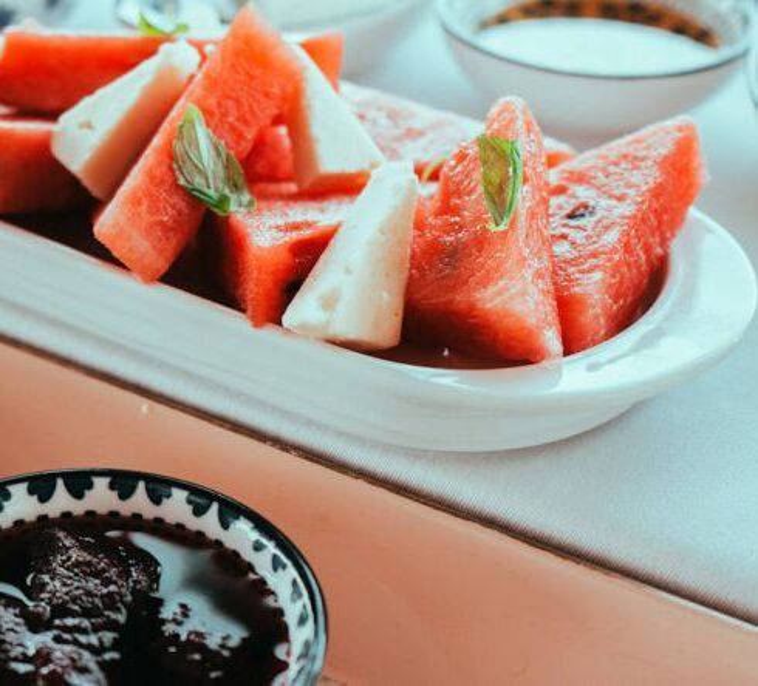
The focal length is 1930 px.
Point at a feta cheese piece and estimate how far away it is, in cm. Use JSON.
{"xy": [362, 268], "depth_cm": 61.0}
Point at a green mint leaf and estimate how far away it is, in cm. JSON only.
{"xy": [209, 167], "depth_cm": 64.6}
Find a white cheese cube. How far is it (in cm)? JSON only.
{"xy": [121, 119], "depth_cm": 66.5}
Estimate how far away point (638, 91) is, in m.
0.814
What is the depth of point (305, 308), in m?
0.614
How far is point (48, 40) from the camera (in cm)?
70.7
